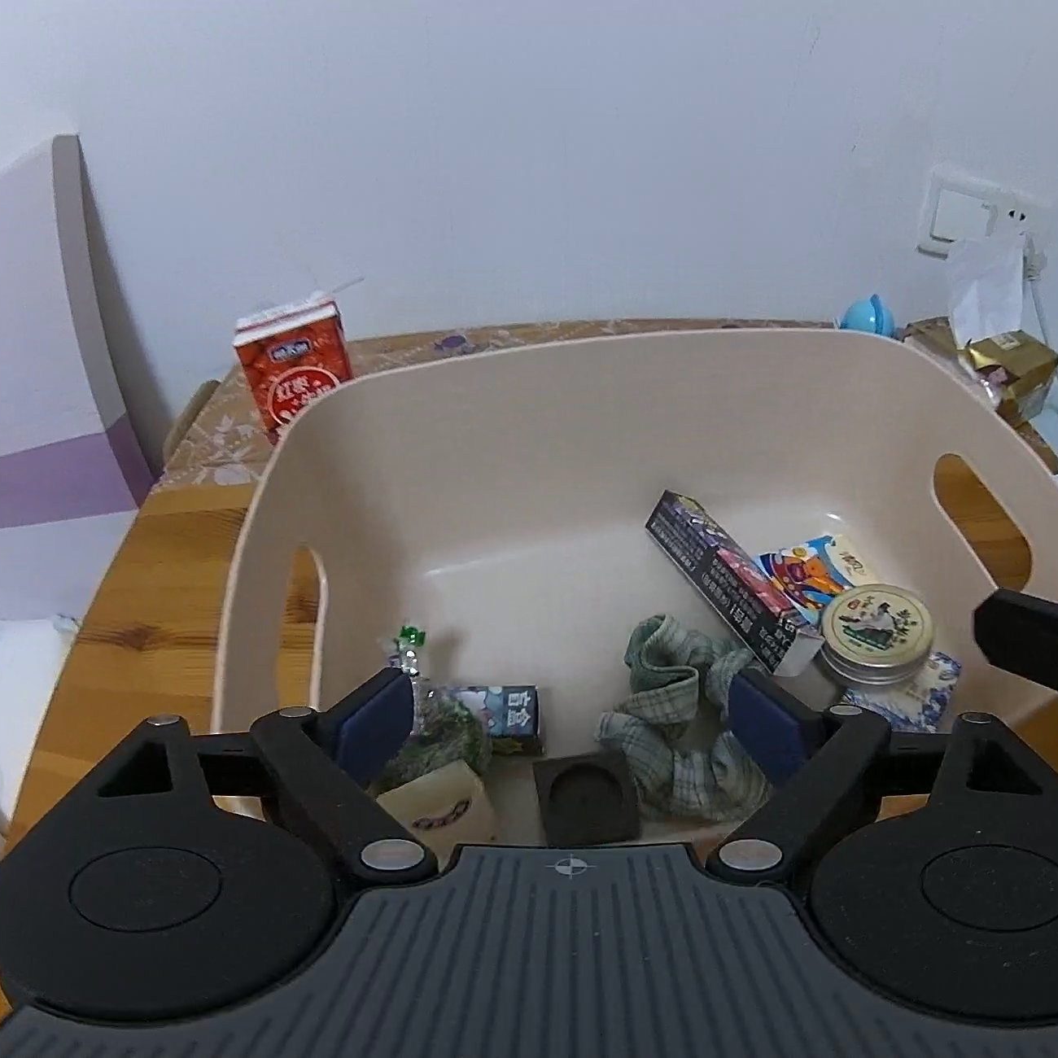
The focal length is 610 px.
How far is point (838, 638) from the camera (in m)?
0.239
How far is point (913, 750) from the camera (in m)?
0.085
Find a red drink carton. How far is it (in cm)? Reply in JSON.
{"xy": [294, 371], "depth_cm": 28.1}
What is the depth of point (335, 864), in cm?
6.2
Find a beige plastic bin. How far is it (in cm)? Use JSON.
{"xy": [491, 424], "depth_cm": 26.9}
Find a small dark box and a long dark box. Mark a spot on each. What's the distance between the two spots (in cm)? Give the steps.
Small dark box: pixel (512, 717), depth: about 23.1 cm
Long dark box: pixel (725, 583), depth: about 26.8 cm
Gap across the image: about 10.5 cm
Depth gap = 26.8 - 23.1 = 3.7 cm
Distance = sqrt(gap across the image^2 + depth gap^2) = sqrt(10.5^2 + 3.7^2) = 11.1 cm
